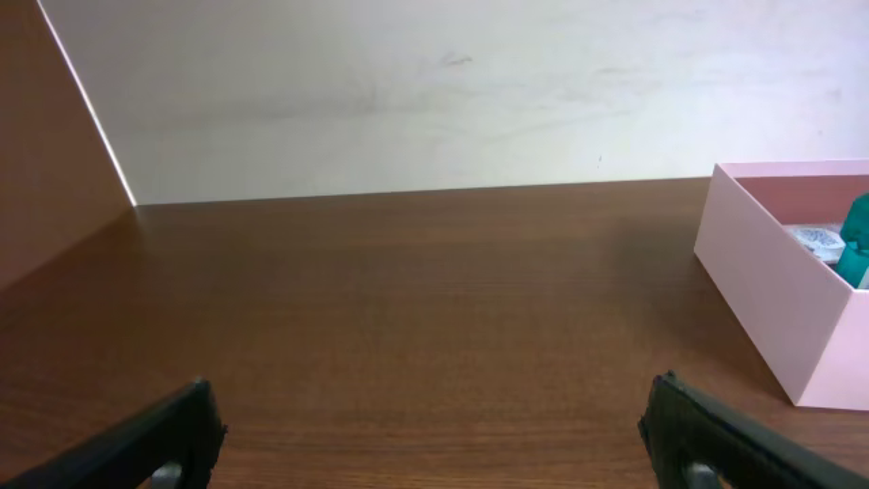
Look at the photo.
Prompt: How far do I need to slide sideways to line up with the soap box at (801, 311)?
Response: 8.8 inches to the right

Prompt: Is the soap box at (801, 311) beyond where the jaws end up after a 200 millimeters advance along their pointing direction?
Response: no

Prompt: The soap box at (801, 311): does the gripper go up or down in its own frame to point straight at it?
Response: down

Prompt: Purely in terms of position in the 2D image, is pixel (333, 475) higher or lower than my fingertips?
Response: lower

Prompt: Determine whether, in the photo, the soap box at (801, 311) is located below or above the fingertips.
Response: above

